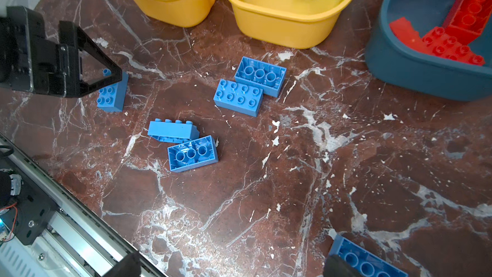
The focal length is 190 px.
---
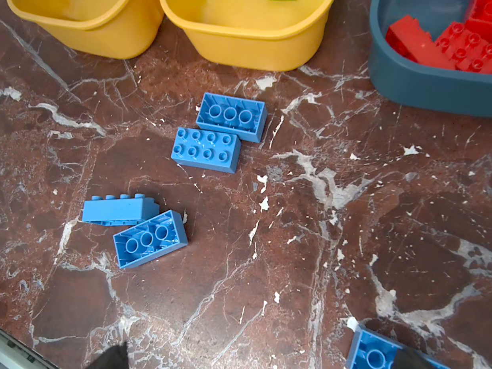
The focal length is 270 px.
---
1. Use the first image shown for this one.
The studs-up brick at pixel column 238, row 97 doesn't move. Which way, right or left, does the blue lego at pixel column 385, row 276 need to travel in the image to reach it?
left
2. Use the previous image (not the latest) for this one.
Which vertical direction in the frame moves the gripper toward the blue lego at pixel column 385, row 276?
down
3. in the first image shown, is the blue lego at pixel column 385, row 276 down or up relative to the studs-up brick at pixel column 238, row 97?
down
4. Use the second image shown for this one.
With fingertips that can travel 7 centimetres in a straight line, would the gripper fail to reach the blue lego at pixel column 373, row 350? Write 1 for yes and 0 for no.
1
